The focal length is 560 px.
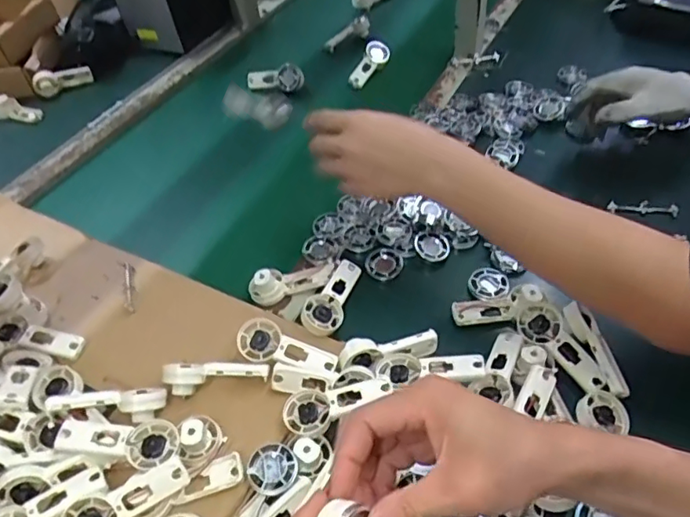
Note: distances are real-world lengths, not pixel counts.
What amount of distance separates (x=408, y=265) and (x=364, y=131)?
0.557 feet

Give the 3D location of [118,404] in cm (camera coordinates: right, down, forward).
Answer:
(-18.9, 12.2, 46.5)

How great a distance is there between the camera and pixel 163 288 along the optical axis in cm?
60.2

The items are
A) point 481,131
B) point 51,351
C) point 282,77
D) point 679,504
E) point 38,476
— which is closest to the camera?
point 679,504

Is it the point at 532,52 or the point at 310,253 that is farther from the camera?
the point at 532,52

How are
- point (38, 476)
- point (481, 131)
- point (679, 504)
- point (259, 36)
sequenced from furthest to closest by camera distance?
point (259, 36) > point (481, 131) > point (38, 476) > point (679, 504)

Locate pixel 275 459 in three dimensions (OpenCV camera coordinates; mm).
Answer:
(-56, 163, 451)

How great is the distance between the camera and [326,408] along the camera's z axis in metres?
0.473

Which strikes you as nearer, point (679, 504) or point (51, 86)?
point (679, 504)

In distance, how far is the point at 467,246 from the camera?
0.621 metres

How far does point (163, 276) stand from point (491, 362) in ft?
1.174

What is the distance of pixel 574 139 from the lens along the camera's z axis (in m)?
0.713

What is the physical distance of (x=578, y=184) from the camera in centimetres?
81.0

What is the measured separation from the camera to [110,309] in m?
0.584

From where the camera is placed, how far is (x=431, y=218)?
2.024ft

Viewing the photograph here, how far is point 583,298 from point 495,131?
0.362 meters

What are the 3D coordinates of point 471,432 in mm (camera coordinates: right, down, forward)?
(73, 100, 320)

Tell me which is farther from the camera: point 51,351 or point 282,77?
point 282,77

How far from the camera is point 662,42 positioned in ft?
2.810

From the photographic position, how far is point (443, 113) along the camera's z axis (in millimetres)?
784

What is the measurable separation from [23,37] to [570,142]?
863 millimetres

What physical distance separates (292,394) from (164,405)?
0.362 ft

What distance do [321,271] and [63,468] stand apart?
297 millimetres
